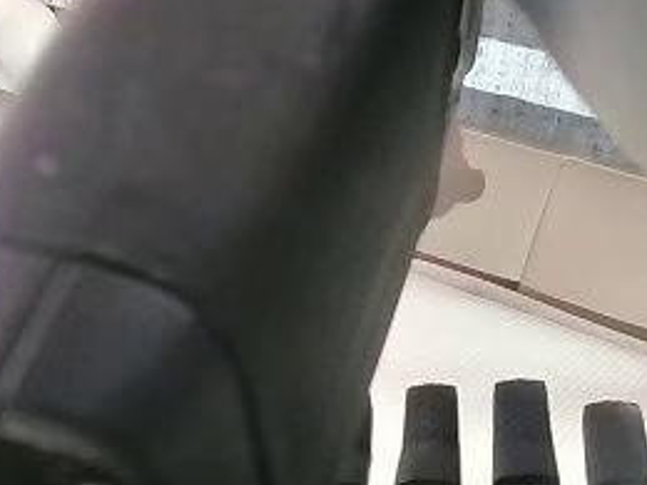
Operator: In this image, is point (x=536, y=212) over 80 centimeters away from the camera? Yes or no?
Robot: No
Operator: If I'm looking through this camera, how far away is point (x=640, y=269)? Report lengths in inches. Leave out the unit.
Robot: 15.2
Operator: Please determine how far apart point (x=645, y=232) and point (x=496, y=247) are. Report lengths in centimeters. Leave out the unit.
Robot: 8.2
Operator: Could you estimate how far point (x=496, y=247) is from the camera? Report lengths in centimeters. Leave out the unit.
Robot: 42.8
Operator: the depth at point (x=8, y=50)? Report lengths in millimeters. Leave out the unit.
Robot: 583
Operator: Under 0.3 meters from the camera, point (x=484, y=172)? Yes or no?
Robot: No
